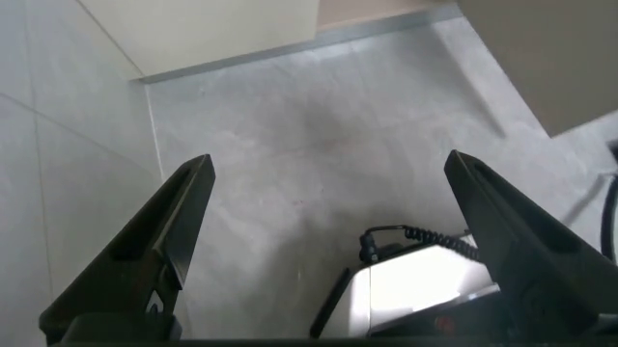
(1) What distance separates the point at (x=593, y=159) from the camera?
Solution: 82.3 centimetres
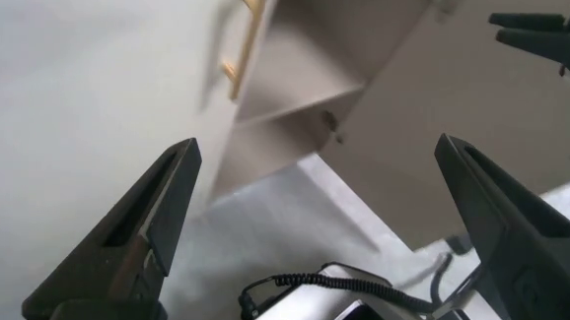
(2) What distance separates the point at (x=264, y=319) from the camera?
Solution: 57.6 centimetres
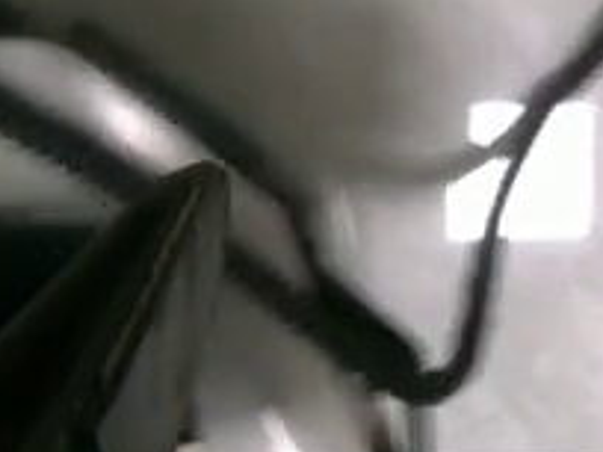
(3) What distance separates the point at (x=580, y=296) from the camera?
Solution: 77.8 centimetres
